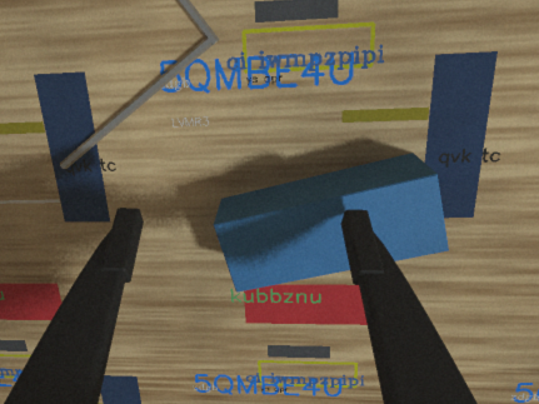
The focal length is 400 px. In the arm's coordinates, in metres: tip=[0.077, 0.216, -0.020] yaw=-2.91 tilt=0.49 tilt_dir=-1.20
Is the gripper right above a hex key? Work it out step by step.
Hex key: pixel (163, 79)
Spot straight below the gripper: (248, 178)
Error right in the picture ≈ -0.034 m
Error up in the picture ≈ 0.041 m
Picture right, in the arm's axes = (cos(yaw), sin(yaw)) = (cos(-2.91), sin(-2.91)) = (-0.973, -0.230)
Picture up, in the arm's axes = (-sin(yaw), cos(yaw)) = (0.230, -0.973)
Move = error right * picture right + error up * picture up = -0.034 * (-0.973, -0.230) + 0.041 * (0.230, -0.973) = (0.043, -0.032) m
Goal = tip + move = (0.077, 0.216) + (0.043, -0.032) = (0.120, 0.184) m
Distance to move = sqrt(0.043^2 + (-0.032)^2) = 0.054 m
Lined up (within 0.02 m)? 0.054 >= 0.02, so no
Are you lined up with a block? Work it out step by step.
Block: pixel (312, 217)
Spot straight below the gripper: (248, 178)
Error right in the picture ≈ 0.024 m
Error up in the picture ≈ -0.005 m
Picture right, in the arm's axes = (cos(yaw), sin(yaw)) = (cos(-2.91), sin(-2.91)) = (-0.973, -0.230)
Picture up, in the arm's axes = (-sin(yaw), cos(yaw)) = (0.230, -0.973)
Move = error right * picture right + error up * picture up = 0.024 * (-0.973, -0.230) + (-0.005) * (0.230, -0.973) = (-0.025, -0.001) m
Goal = tip + move = (0.077, 0.216) + (-0.025, -0.001) = (0.052, 0.215) m
Distance to move = sqrt((-0.025)^2 + (-0.001)^2) = 0.025 m
Lined up (within 0.02 m)? 0.025 >= 0.02, so no
